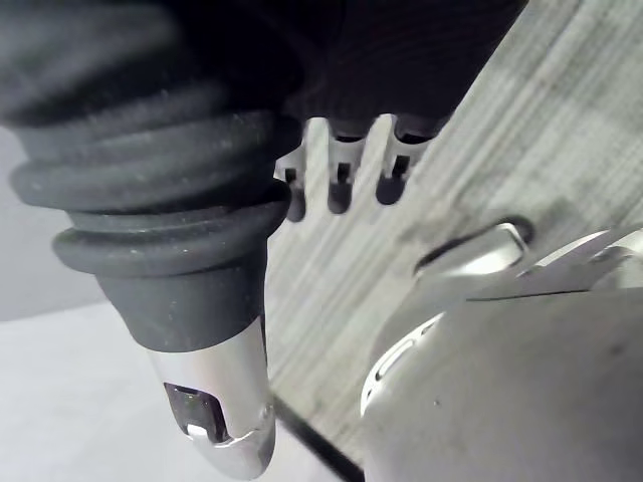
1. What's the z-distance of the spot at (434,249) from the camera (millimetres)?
505 mm
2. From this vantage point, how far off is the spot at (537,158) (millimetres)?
441 mm
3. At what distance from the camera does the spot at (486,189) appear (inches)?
18.4 in
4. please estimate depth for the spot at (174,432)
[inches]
19.8 in
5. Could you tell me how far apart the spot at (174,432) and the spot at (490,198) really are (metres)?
0.633 m
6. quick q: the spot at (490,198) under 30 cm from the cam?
no
